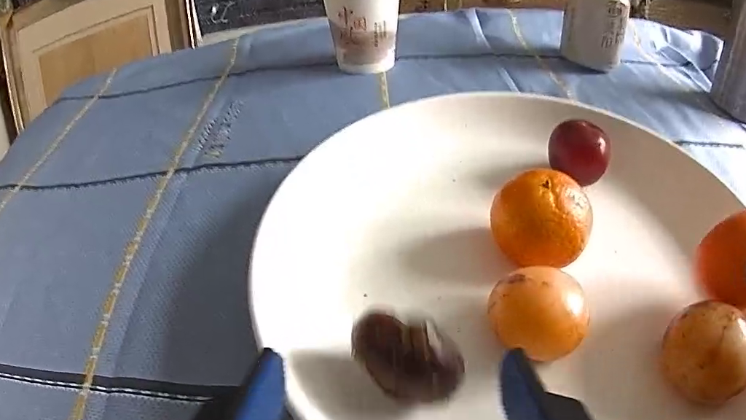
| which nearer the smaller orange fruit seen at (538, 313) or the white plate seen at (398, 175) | The smaller orange fruit. |
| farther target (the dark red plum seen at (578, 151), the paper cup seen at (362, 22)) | The paper cup. |
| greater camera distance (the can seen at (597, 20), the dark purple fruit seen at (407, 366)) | The can. |
